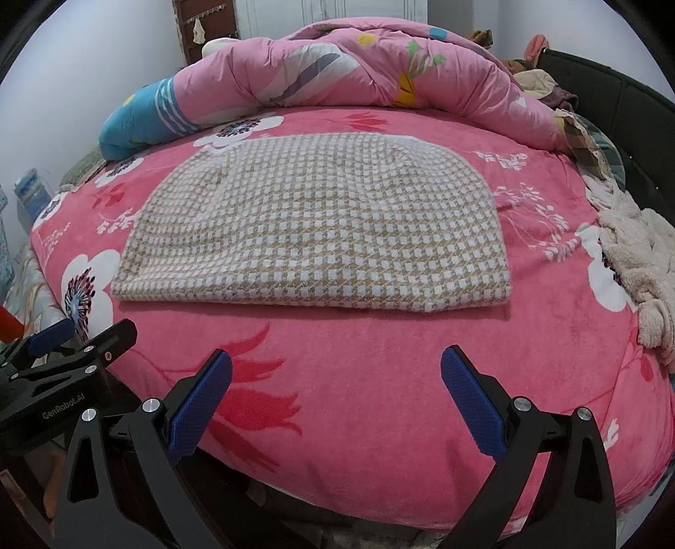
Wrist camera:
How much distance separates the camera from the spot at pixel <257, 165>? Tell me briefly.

It's about 0.301 m away.

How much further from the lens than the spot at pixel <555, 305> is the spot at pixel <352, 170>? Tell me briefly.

It's 0.085 m farther away.

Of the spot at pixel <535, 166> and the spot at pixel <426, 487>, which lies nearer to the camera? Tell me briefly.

The spot at pixel <426, 487> sits closer.

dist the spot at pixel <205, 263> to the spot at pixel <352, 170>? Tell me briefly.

Roughly 0.200 m.

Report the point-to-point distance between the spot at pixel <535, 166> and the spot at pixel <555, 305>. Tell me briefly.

Roughly 0.390 m in a straight line.

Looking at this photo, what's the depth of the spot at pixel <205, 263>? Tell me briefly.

About 0.249 m.

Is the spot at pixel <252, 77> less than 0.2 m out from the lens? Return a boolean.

false

